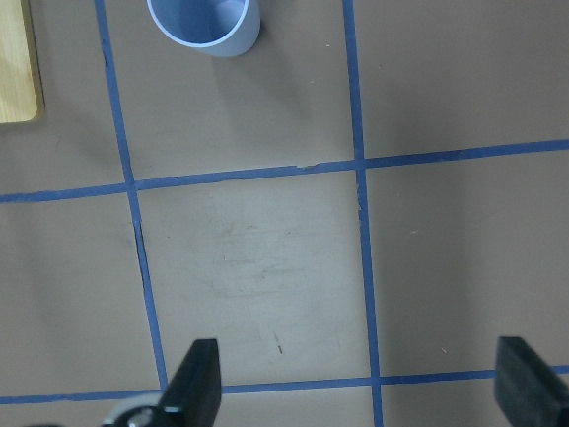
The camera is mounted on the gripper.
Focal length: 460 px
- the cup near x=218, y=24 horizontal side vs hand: Left.
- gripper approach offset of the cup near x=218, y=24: 0.319 m.
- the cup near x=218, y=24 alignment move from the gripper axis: 0.119 m to the left and 0.177 m up.
